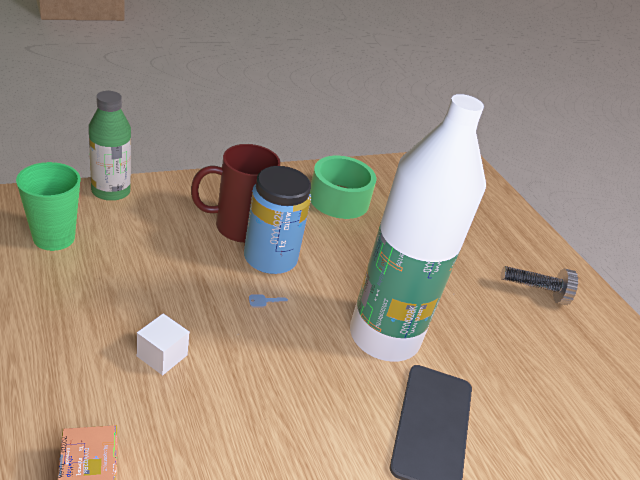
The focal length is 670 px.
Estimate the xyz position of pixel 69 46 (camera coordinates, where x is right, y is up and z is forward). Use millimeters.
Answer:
(-1048, 809, 2792)

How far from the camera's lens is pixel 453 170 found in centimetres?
61.7

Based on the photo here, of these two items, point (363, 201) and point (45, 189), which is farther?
point (363, 201)

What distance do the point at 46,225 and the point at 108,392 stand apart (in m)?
0.227

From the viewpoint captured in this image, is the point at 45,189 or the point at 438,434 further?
the point at 45,189

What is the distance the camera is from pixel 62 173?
2.622ft

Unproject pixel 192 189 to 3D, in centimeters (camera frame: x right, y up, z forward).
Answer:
(-16.3, 6.4, 85.2)

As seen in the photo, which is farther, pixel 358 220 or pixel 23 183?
pixel 358 220

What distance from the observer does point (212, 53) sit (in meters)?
2.983

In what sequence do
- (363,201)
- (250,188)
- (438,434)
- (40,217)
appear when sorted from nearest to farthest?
(438,434)
(40,217)
(250,188)
(363,201)

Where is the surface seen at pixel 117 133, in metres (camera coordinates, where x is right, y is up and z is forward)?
(-0.255, 0.134, 0.840)

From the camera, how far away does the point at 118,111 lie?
32.93 inches

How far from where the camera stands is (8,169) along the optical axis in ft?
6.870

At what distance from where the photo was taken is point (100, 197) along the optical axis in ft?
2.942

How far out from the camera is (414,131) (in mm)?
2764

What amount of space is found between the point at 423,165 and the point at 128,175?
445mm

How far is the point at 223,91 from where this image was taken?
107.58 inches

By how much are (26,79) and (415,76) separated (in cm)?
170.9

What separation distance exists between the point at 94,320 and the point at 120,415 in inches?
5.12

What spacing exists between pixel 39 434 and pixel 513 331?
1.825ft

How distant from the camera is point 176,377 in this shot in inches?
27.44

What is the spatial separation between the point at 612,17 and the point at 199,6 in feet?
9.295

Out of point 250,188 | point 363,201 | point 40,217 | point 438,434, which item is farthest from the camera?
point 363,201
